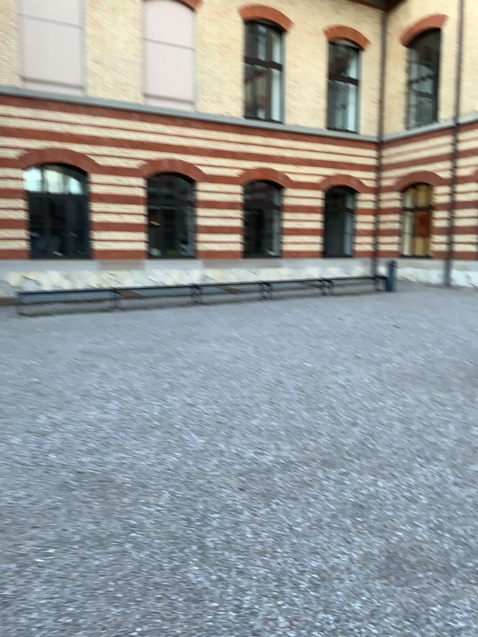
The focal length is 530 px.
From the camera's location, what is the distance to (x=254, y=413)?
4.73m

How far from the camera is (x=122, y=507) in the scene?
3.06 m

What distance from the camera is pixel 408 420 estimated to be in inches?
177

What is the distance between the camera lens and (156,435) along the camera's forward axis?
4191mm

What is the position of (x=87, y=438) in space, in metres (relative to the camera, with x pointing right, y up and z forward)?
(-1.18, -0.99, 4.11)

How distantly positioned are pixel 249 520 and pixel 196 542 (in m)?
0.35

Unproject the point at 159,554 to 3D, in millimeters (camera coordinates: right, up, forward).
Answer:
(-389, -1204, 2600)

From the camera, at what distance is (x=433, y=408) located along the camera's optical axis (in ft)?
15.8

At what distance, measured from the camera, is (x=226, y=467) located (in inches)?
142

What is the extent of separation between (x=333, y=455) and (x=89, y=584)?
1985mm

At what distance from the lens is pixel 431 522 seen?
2.92m

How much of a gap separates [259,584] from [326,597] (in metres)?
0.30

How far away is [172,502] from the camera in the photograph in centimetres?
312

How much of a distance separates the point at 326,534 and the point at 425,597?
594 mm

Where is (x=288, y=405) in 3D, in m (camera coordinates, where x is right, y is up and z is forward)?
(0.48, -0.88, 4.92)

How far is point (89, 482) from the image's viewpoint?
3371 millimetres
